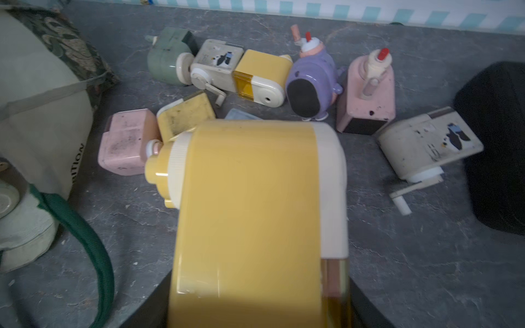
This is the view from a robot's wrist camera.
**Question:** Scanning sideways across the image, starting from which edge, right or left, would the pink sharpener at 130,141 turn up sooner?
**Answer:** left

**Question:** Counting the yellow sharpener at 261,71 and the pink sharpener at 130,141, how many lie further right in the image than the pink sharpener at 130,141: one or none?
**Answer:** one

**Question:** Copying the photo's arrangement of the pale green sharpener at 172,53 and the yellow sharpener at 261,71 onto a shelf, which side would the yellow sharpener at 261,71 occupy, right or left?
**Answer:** right

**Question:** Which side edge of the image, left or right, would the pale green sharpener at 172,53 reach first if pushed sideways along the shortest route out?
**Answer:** left

